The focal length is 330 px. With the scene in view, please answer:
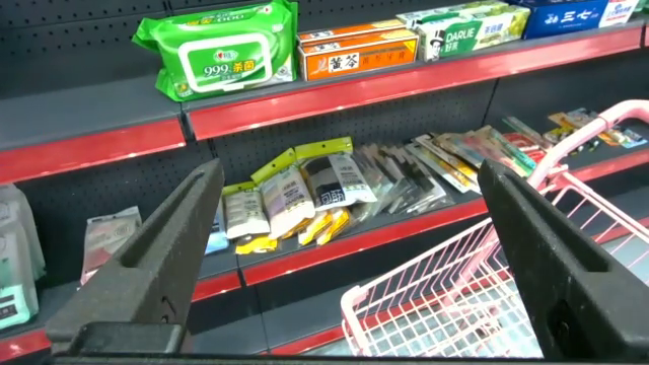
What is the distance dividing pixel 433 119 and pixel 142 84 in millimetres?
790

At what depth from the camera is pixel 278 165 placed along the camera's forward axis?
893mm

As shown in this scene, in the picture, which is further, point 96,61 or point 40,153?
point 96,61

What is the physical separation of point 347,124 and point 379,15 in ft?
0.95

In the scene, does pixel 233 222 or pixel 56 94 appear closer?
pixel 56 94

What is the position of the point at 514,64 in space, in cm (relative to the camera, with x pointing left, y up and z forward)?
(-34.3, 20.8, 59.0)

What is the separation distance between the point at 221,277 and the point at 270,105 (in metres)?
0.43

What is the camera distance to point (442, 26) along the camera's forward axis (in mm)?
525

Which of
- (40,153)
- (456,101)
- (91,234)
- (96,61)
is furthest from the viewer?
(456,101)

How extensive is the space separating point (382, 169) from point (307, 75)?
465 millimetres

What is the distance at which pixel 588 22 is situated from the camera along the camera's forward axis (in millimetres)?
632

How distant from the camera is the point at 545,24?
606 mm

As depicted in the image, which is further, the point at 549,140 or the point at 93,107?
the point at 549,140

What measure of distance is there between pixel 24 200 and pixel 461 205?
1.02 metres

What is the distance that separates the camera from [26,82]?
550 millimetres

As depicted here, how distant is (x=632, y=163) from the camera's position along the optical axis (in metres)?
1.03

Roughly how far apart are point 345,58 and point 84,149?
14.84 inches

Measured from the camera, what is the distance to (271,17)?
1.453ft

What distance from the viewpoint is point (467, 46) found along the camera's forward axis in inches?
22.26

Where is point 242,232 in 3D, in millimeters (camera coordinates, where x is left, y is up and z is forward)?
(175, -115, 776)

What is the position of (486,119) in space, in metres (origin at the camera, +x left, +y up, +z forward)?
(-0.542, 0.207, 1.093)

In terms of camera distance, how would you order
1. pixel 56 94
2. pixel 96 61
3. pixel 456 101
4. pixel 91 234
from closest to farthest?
pixel 56 94 < pixel 96 61 < pixel 91 234 < pixel 456 101

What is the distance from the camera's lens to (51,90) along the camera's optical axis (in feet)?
1.73
